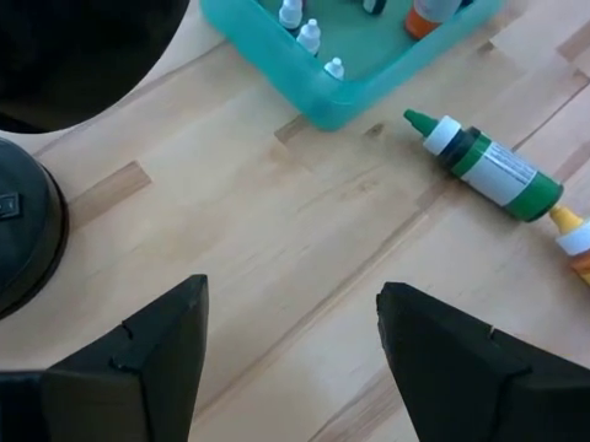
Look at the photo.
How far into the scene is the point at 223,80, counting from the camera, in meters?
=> Somewhere near 0.316m.
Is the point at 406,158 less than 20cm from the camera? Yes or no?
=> No.
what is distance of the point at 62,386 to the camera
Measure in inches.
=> About 1.4in from the camera.
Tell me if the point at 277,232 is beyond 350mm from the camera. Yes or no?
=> No.
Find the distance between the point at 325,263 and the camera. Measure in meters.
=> Estimated at 0.277m.
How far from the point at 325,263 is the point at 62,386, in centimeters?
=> That's roughly 24.5cm.
